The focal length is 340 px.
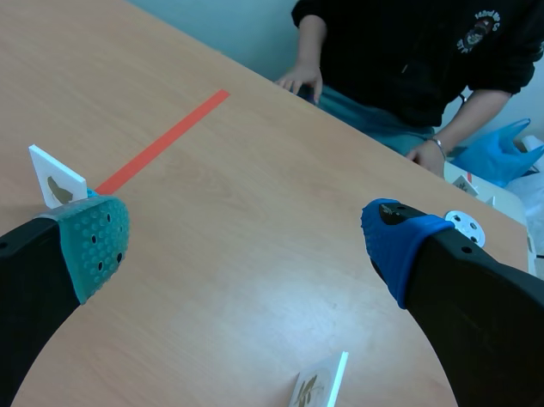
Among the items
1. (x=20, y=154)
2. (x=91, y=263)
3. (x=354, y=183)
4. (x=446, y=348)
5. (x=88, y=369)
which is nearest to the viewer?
(x=446, y=348)

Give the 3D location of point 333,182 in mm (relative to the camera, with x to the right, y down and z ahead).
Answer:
(99, -34, 547)

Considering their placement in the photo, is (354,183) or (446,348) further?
(354,183)

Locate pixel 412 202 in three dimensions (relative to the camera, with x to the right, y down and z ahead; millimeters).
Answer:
(242, -2, 576)

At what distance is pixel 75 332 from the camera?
32.3 cm

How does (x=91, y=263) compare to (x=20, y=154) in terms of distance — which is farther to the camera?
(x=20, y=154)

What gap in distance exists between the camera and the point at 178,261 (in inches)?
15.47

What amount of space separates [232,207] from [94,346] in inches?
8.85

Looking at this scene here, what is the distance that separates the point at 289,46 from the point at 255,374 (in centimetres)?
101.0

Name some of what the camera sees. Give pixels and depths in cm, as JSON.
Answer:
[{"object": "card", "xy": [320, 387], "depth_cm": 27.5}]

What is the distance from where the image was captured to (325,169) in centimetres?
56.0

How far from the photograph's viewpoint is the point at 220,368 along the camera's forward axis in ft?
1.109

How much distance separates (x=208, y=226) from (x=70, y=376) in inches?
8.18

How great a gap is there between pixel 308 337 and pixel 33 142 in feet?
1.390

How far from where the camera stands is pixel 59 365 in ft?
0.999

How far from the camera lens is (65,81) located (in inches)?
20.25

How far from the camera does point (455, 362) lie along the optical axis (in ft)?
0.256

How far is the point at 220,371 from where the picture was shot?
1.106 feet
